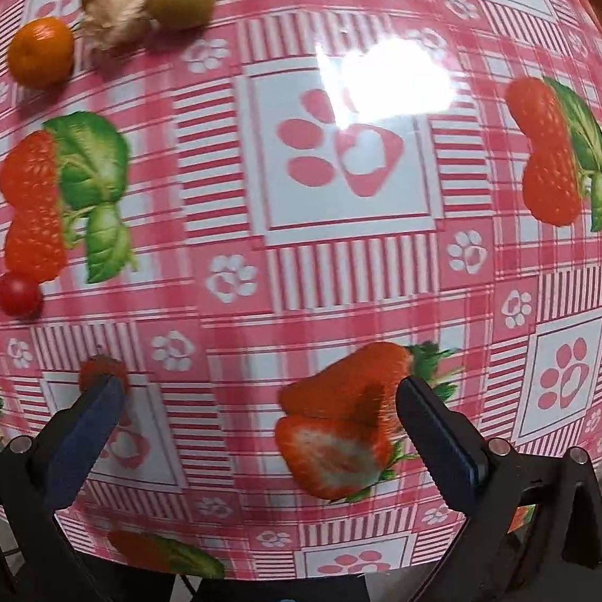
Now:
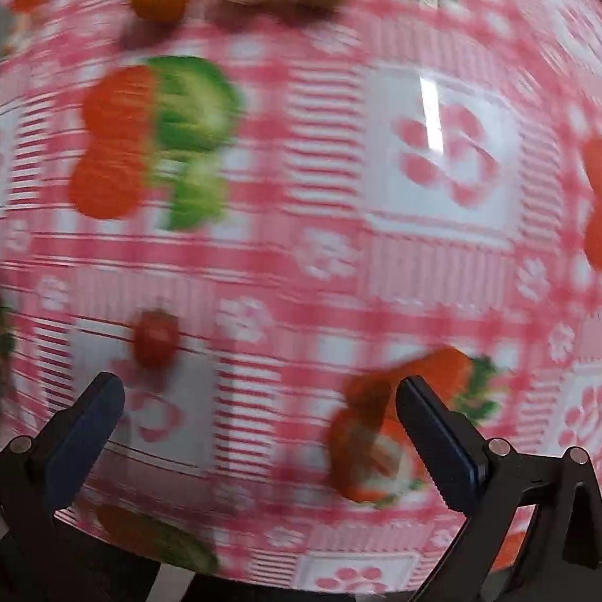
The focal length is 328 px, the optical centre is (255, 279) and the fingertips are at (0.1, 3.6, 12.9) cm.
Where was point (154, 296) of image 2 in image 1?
[95, 343]
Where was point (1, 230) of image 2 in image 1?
out of view
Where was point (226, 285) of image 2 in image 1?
[151, 323]
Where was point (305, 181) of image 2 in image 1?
[201, 210]
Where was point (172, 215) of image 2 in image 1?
[91, 268]
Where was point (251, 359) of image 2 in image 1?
[190, 385]
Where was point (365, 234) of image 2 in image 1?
[266, 250]
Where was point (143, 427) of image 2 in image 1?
[121, 457]
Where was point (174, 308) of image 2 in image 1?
[114, 351]
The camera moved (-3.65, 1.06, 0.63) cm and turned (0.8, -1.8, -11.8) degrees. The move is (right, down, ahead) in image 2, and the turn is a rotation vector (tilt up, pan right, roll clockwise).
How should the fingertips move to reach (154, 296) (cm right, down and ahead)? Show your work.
Match in image 1: (95, 343)
Lens distortion: too large to triangulate
Estimated depth ≈ 15.4 cm
Right of the camera ≈ -4.9 cm
Down from the camera ≈ 0.8 cm
From the fingertips = (right, down, depth) − fingertips = (-4.9, 0.8, 15.4) − (0.1, 3.6, 12.9) = (-5.0, -2.8, 2.5) cm
Would the fingertips close on that exact spot? no
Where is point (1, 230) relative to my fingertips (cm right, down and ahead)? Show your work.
Match in image 1: out of view, so can't triangulate
Estimated depth ≈ 16.8 cm
Right of the camera ≈ -16.9 cm
Down from the camera ≈ -3.3 cm
From the fingertips = (right, down, depth) − fingertips = (-16.9, -3.3, 16.8) − (0.1, 3.6, 12.9) = (-17.0, -6.9, 3.9) cm
Would the fingertips close on that exact spot? no
